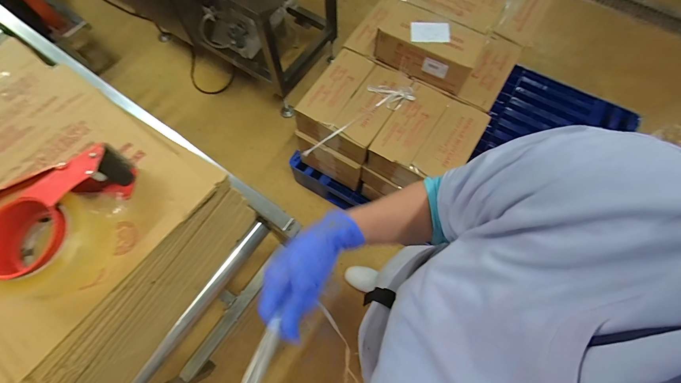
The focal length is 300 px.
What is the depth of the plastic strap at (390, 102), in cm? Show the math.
Opposite edges: (300, 153), (413, 94)
Physical size ≈ 38.8 cm
Size in the image = √((413 - 300)² + (153 - 94)²) = 127 px
Depth = focal length · physical size / size in the image = 300 · 38.8 / 127 = 91.7 cm
